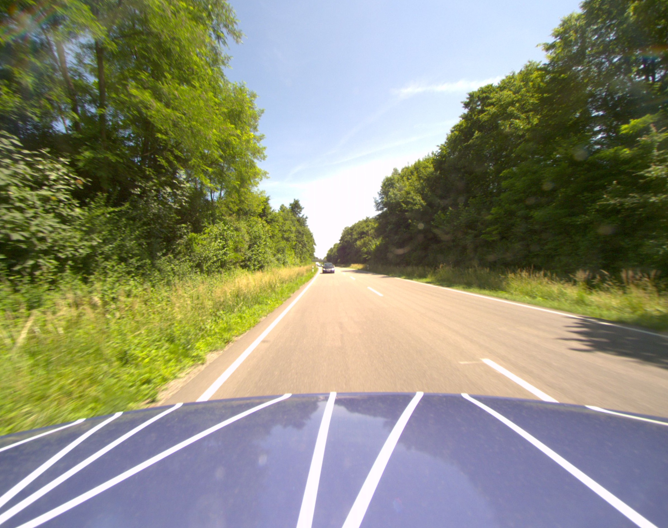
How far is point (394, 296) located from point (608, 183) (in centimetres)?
1092

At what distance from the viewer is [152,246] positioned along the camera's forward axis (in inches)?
350

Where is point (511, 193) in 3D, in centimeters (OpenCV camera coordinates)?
(1248, -492, 1808)

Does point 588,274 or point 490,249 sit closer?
point 588,274

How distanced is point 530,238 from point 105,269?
66.9ft

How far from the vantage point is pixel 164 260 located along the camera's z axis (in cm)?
1001

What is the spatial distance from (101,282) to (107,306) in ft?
3.03

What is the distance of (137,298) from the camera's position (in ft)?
22.7

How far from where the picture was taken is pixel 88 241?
21.0 feet

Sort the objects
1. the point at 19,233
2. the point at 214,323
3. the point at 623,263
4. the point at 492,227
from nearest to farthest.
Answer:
the point at 19,233
the point at 214,323
the point at 623,263
the point at 492,227

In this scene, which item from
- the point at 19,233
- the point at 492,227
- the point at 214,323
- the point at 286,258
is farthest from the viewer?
the point at 286,258

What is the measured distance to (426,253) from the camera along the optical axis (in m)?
32.1

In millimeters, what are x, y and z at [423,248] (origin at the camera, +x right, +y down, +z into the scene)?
(11160, -1908, 31754)

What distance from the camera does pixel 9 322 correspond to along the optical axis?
14.0 feet

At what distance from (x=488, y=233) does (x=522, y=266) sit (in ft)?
13.7

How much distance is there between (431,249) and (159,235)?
92.9ft

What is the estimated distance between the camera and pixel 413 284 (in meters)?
17.7

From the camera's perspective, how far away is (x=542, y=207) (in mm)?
16409

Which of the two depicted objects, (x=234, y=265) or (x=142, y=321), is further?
(x=234, y=265)

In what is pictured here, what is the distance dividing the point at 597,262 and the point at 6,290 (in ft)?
60.9

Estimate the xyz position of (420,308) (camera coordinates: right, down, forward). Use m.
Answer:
(3.02, 1.55, 8.96)

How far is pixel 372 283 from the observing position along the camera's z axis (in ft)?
63.4
